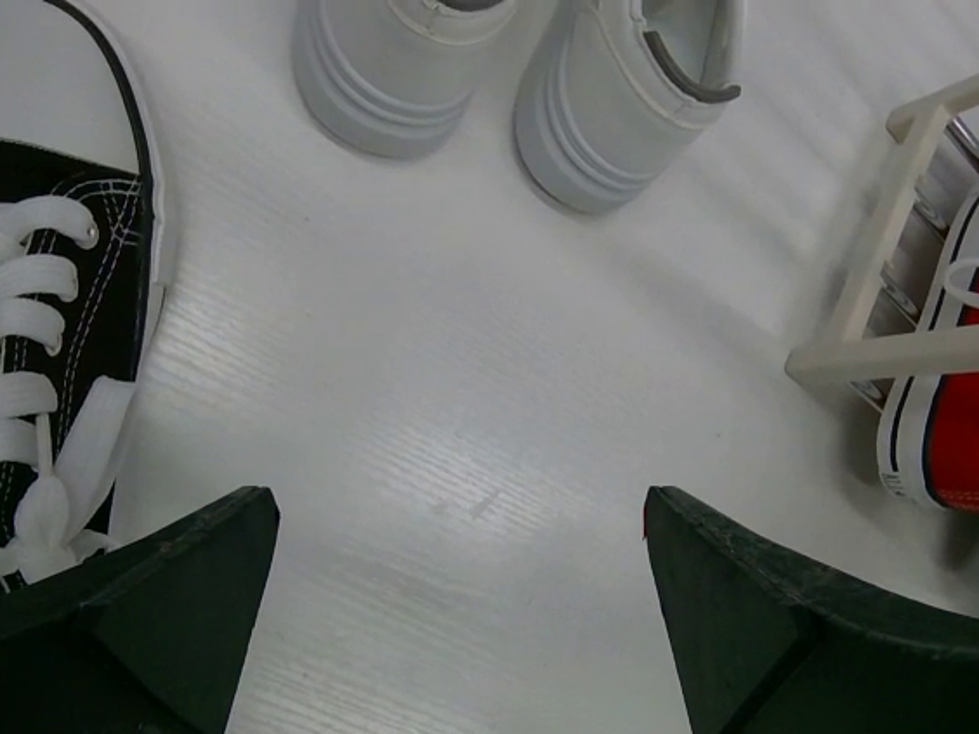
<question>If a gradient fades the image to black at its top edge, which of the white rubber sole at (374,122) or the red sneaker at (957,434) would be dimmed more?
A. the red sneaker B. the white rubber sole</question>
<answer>B. the white rubber sole</answer>
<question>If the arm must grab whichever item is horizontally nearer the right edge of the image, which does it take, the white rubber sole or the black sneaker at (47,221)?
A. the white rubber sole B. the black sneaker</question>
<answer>A. the white rubber sole</answer>
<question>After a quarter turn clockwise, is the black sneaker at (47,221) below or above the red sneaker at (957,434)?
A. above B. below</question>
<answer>A. above</answer>
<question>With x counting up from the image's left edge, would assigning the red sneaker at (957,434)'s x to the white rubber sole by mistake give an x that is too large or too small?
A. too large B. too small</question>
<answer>A. too large</answer>
